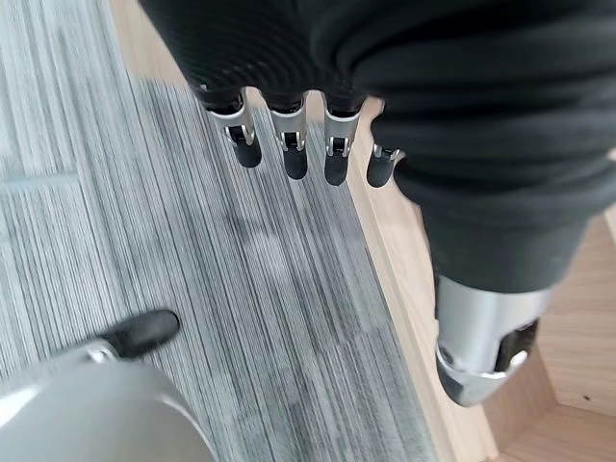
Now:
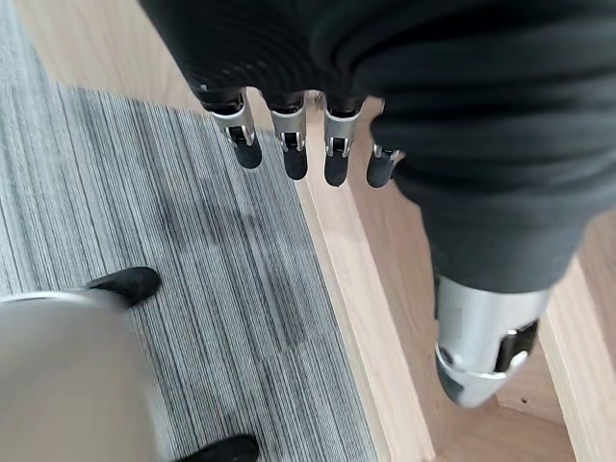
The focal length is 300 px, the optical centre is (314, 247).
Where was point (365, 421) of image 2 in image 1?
[422, 417]
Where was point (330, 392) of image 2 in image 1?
[388, 386]
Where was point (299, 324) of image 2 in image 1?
[355, 316]
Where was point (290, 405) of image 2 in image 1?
[350, 398]
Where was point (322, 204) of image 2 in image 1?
[375, 195]
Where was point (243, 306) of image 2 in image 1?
[302, 297]
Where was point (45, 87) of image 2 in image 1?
[117, 83]
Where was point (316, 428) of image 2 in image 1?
[376, 423]
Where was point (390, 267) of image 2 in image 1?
hidden
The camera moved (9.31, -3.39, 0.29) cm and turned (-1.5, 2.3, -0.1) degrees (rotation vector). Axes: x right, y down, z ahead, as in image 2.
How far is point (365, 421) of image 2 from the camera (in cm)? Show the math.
In image 1: (422, 417)
Lens distortion: small
Without the rotation = (422, 417) rotated by (1.5, -2.3, 0.1) degrees = (407, 405)
Shift in x = 407 - 365 = 42 px
Pixels from centre = 407 - 314 = 93 px
Depth = (focal length · move right - pixels from centre · move ahead) / shift = (300 · 9.31 - 93 · 0.29) / 42 = (2793 - 26.97) / 42 = 2766.03 / 42 = 65.9 cm
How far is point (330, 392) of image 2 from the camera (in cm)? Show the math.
In image 1: (388, 386)
Lens distortion: small
Without the rotation = (388, 386) rotated by (1.5, -2.3, 0.1) degrees = (374, 375)
Shift in x = 374 - 330 = 44 px
Pixels from centre = 374 - 314 = 60 px
Depth = (focal length · move right - pixels from centre · move ahead) / shift = (300 · 9.31 - 60 · 0.29) / 44 = (2793 - 17.4) / 44 = 2775.6 / 44 = 63.1 cm
